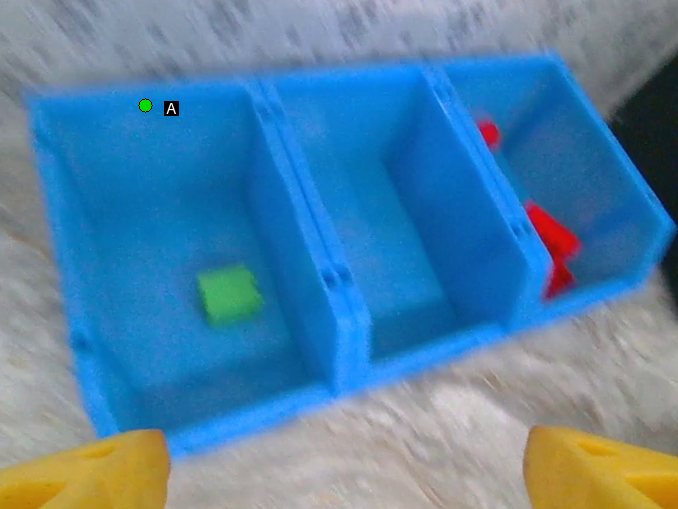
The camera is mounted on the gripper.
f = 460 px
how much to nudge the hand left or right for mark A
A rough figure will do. Left by 14 cm.
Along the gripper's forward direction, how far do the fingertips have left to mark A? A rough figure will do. 27 cm.
